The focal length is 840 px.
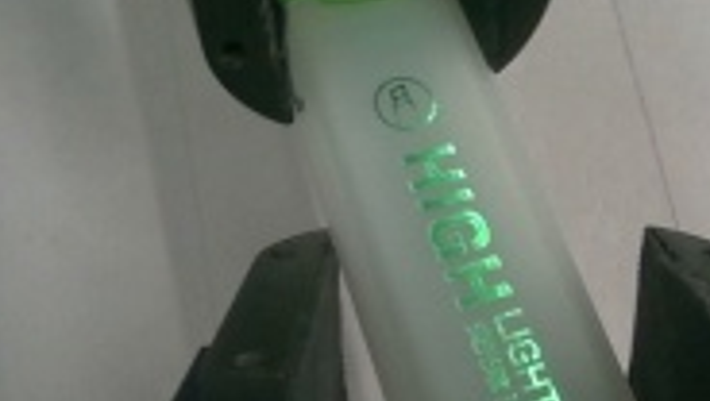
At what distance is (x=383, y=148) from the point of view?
0.094 meters

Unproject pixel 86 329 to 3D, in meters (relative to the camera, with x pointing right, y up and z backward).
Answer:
(-0.042, -0.020, -0.134)

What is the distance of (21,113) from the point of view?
142 millimetres

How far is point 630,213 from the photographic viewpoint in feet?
0.534

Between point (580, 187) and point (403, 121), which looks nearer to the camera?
point (403, 121)

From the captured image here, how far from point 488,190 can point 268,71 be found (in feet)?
0.091

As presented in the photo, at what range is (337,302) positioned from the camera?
92mm

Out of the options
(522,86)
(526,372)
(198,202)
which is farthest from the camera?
(522,86)

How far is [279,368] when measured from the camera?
0.069 metres

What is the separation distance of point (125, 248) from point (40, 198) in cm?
1.5

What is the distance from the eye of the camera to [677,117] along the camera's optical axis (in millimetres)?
172

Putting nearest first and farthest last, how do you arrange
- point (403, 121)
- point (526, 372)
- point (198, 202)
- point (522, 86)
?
1. point (526, 372)
2. point (403, 121)
3. point (198, 202)
4. point (522, 86)

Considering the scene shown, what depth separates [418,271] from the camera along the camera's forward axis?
91 mm

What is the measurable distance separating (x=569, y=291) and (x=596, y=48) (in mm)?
108

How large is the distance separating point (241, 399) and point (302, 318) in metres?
0.011

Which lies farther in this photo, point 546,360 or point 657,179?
point 657,179

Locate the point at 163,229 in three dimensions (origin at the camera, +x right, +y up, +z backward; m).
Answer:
(-0.031, -0.005, -0.141)

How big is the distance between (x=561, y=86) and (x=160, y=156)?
0.260ft

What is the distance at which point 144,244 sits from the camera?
14.0cm

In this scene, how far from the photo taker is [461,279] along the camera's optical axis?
3.53 inches

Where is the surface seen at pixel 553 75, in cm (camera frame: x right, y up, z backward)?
(4.0, 2.5, -16.9)
